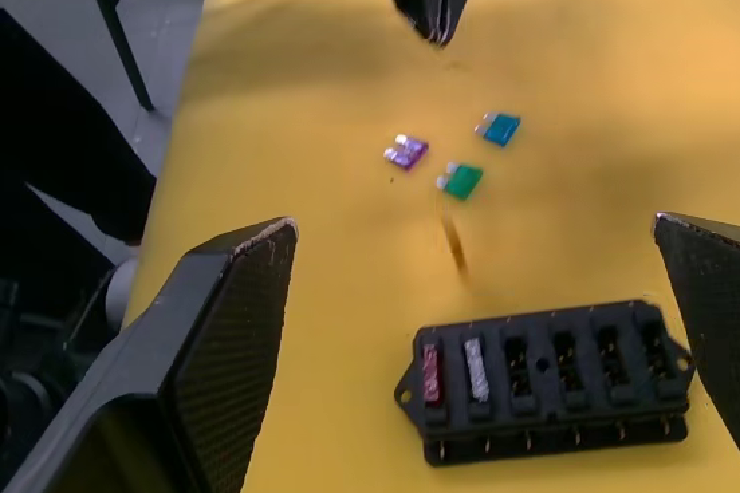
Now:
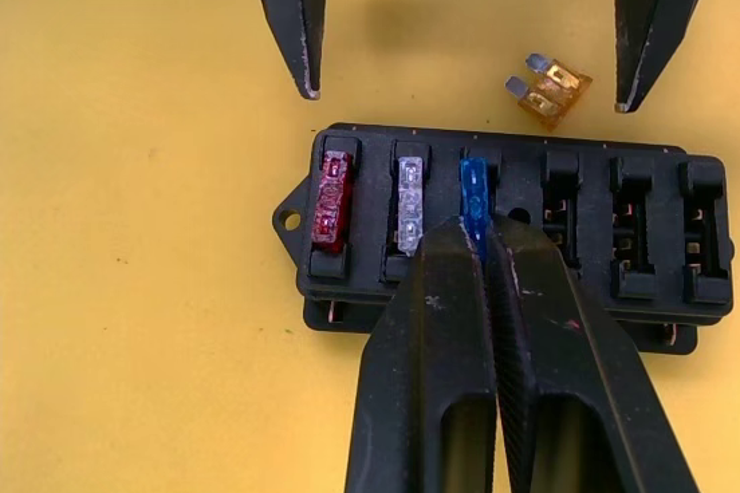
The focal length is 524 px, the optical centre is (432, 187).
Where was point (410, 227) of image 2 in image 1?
[479, 382]
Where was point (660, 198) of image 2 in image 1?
[625, 336]
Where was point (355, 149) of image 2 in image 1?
[438, 341]
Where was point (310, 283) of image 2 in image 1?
[428, 429]
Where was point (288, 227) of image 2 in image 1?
[403, 400]
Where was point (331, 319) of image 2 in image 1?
[443, 456]
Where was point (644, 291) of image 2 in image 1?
[628, 396]
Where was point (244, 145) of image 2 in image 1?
[368, 352]
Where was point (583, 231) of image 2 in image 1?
[583, 365]
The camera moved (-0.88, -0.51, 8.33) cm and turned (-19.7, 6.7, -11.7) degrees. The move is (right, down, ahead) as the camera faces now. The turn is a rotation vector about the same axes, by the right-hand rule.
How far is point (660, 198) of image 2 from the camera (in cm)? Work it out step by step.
Same point in image 1: (625, 336)
Lens distortion: small
Without the rotation = (625, 336) rotated by (19.7, -6.7, 11.7) degrees = (537, 178)
Parallax in x = 537 - 660 = -123 px
Pixels from centre = 537 - 432 = 105 px
Depth = (focal length * move right - pixels from centre * move ahead) / parallax = (524 * (-0.88) - 105 * 8.33) / (-123) = (-461.12 - 874.65) / (-123) = -1335.77 / (-123) = 10.9 cm
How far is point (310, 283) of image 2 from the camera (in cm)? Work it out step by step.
Same point in image 1: (428, 429)
Lens distortion: small
Without the rotation = (428, 429) rotated by (19.7, -6.7, 11.7) degrees = (341, 225)
Parallax in y = 225 - 283 = -58 px
Pixels from centre = 225 - 187 = 38 px
Depth = (focal length * move down - pixels from centre * move ahead) / parallax = (524 * (-0.51) - 38 * 8.33) / (-58) = (-267.24 - 316.54) / (-58) = -583.78 / (-58) = 10.1 cm
